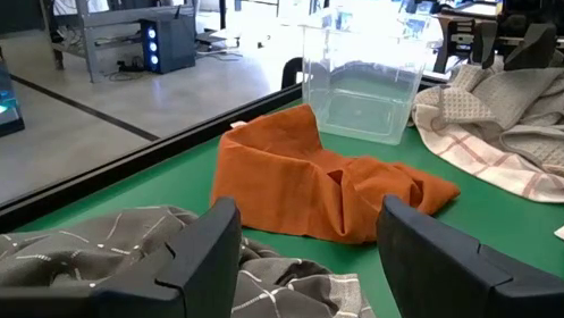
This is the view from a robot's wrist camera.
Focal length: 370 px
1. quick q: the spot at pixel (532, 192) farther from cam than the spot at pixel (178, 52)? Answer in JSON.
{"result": false}
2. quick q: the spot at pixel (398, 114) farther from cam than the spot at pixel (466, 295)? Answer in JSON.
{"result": true}
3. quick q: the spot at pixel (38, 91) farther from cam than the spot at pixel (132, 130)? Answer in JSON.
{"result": true}
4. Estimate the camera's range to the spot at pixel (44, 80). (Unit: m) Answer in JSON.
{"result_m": 3.08}
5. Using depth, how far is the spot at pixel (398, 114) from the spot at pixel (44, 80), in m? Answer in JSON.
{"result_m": 3.45}
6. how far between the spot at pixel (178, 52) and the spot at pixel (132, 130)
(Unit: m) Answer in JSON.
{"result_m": 1.32}
